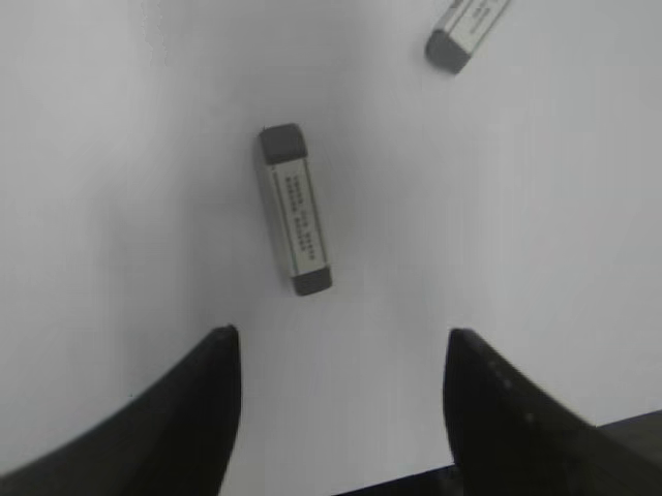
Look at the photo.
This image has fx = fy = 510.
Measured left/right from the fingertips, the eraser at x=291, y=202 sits 1.8 centimeters to the left.
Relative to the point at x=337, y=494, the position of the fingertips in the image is higher.
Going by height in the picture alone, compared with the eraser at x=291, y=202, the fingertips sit lower.
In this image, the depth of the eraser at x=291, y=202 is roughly 18.9 centimeters.
